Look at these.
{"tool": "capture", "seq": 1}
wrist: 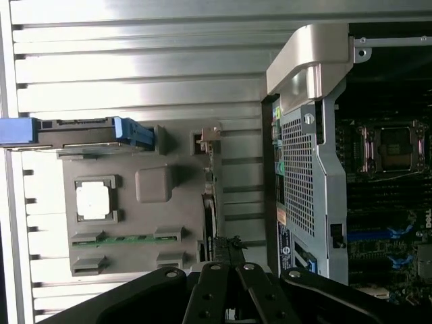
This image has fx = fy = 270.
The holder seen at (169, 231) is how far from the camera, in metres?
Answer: 0.354 m
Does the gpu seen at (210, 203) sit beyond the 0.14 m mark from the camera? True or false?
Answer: True
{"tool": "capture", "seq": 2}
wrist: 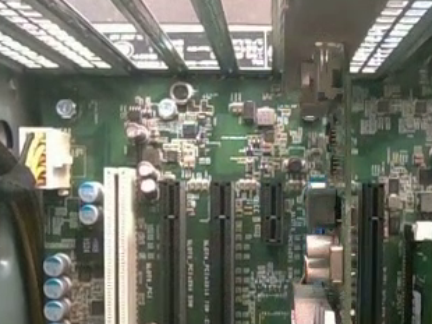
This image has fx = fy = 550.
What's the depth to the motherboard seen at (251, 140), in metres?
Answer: 0.230 m
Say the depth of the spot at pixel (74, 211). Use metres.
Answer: 0.235 m
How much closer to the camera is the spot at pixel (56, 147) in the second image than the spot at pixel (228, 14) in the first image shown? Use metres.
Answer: 0.145 m
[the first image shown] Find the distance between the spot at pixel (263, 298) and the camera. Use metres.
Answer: 0.082 m
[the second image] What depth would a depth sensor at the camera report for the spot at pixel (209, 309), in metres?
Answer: 0.227 m
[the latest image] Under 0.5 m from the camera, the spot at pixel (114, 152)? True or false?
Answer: True
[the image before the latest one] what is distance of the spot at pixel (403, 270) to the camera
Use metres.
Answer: 0.367 m
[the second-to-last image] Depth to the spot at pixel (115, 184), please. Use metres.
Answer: 0.353 m
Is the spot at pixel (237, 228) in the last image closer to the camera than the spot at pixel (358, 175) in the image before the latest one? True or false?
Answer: True
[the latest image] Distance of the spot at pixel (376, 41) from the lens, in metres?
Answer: 0.169 m
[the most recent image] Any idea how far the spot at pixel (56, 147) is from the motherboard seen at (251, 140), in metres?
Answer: 0.076 m
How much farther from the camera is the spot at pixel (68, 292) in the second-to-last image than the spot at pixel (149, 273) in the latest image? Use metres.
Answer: 0.143 m
